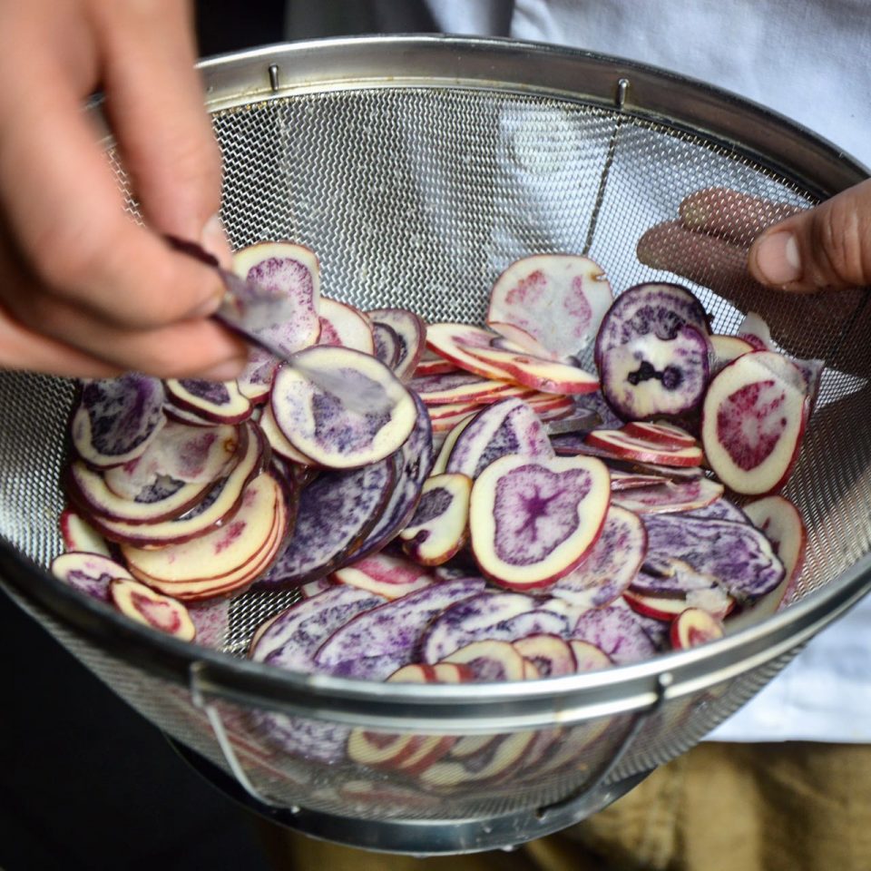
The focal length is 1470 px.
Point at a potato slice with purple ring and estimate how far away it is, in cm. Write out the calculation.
Position in the image: (756, 422)
Edges: (743, 493), (767, 351)
Apparent size = √((767 - 743)² + (493 - 351)²) = 144 px
Physical size ≈ 4.2 cm
Depth = focal length · physical size / apparent size = 1470 · 4.2 / 144 = 42.9 cm
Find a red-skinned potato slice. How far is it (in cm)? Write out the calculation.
Position in the image: (201, 511)
Edges: (111, 540), (267, 462)
Apparent size = √((267 - 111)² + (540 - 462)²) = 174 px
Physical size ≈ 4.8 cm
Depth = focal length · physical size / apparent size = 1470 · 4.8 / 174 = 40.6 cm
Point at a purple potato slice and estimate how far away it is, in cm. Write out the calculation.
Position in the image: (389, 632)
Edges: (324, 670), (480, 578)
Apparent size = √((480 - 324)² + (670 - 578)²) = 181 px
Physical size ≈ 4.8 cm
Depth = focal length · physical size / apparent size = 1470 · 4.8 / 181 = 39.0 cm
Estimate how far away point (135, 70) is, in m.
0.309
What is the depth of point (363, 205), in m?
0.486
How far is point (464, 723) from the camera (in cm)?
30.2
